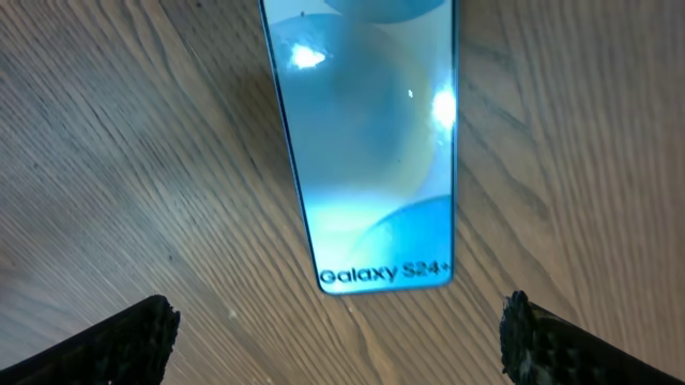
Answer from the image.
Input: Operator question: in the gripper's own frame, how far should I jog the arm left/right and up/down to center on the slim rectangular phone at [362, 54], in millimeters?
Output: right: 8 mm, then up: 61 mm
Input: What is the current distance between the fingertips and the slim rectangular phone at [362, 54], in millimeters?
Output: 100 mm
